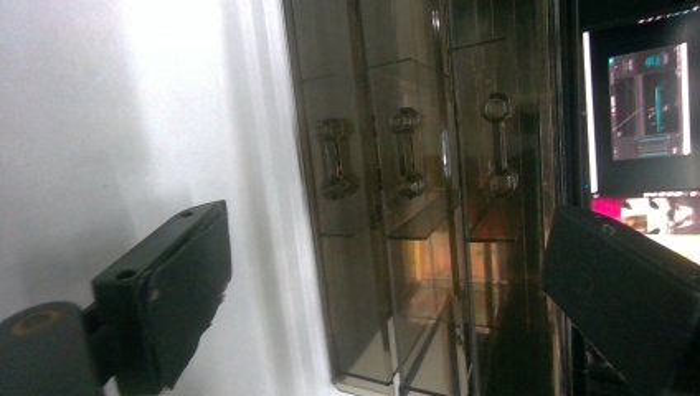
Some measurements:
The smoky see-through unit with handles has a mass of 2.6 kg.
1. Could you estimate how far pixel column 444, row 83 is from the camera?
Roughly 13.3 cm from the viewpoint.
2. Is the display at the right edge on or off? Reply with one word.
On
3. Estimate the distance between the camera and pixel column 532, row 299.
Pixel column 532, row 299 sits about 13.3 cm away.
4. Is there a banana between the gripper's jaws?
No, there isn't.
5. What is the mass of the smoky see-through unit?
Its mass is 2.6 kg.
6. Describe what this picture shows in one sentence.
Two black gripper jaws frame a smoky see-through unit with three knobbed handles, with a pale surface on the left and a glowing screen on the right.
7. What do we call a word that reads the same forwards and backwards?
A palindrome
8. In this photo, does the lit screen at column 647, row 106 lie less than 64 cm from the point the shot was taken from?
Nope
